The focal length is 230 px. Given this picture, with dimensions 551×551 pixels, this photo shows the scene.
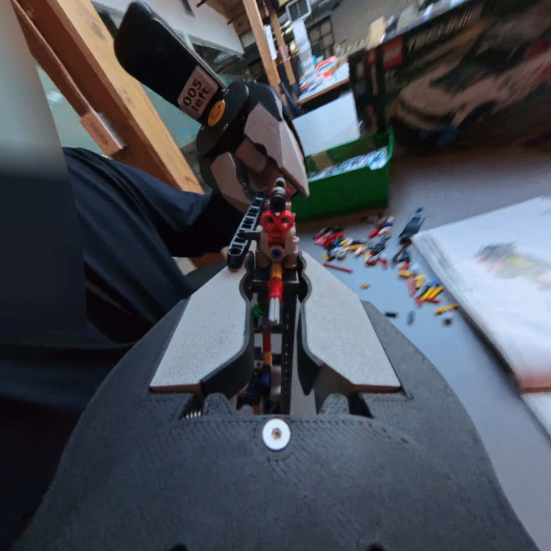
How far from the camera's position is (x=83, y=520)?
0.039 meters

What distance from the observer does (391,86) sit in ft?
1.770

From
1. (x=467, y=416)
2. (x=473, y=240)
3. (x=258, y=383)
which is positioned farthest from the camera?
(x=473, y=240)

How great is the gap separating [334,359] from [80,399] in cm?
27.9

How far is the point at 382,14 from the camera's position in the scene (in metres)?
4.566

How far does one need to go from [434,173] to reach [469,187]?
0.350 feet

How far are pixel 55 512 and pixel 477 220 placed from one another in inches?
19.66

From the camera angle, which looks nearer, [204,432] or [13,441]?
[204,432]

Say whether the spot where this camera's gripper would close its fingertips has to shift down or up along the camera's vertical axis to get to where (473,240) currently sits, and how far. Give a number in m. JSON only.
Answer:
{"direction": "up", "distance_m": 0.036}

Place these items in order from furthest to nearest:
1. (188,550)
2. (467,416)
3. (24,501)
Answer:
(24,501) > (467,416) > (188,550)

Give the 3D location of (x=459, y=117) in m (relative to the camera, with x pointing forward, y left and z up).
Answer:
(0.510, -0.404, 0.349)

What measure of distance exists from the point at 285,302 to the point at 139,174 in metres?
0.455

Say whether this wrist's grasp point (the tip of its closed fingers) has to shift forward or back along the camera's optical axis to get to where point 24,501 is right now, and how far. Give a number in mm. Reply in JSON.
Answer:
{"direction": "forward", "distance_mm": 26}

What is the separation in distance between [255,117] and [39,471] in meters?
0.342

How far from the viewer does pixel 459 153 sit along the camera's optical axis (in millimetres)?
548

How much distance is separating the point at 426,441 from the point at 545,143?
0.697m

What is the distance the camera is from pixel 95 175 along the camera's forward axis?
36.5 centimetres

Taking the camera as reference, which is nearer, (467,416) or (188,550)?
(188,550)

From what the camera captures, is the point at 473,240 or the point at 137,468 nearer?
the point at 137,468

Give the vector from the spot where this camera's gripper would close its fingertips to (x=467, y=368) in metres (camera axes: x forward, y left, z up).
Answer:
(0.079, -0.193, -0.107)

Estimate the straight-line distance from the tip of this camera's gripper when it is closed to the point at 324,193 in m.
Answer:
0.414

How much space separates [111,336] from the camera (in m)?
0.289

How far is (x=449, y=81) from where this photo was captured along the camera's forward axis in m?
0.481

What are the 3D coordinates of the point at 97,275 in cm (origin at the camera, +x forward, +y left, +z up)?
(29.8, 23.0, -0.1)

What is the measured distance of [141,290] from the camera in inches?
13.42

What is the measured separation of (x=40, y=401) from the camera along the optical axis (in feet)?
0.666

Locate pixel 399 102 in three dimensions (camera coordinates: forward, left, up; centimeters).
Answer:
(55.2, -29.6, 41.3)
